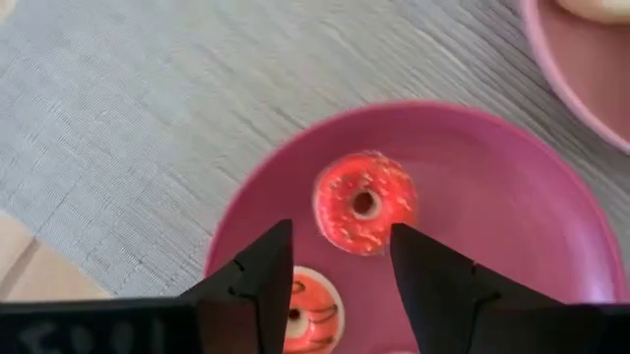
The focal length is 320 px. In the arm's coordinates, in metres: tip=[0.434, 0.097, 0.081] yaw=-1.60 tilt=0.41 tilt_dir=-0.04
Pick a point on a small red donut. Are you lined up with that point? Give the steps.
Small red donut: at (364, 201)
Where the gripper would land: (337, 223)
Offset right in the picture ≈ 0.015 m
Offset up in the picture ≈ 0.011 m
Picture right, in the arm's axes = (cos(yaw), sin(yaw)) = (cos(-1.60), sin(-1.60)) = (-0.029, -1.000)
Picture up, in the arm's axes = (-sin(yaw), cos(yaw)) = (1.000, -0.029)
Move = offset right × picture right + offset up × picture up = 0.015 × (-0.029, -1.000) + 0.011 × (1.000, -0.029) = (0.011, -0.015) m
Target = tip + move = (0.434, 0.097) + (0.011, -0.015) = (0.445, 0.082) m
Distance to move = √(0.011² + (-0.015)²) = 0.019 m
Lined up (within 0.02 m)? 0.019 < 0.02, so yes
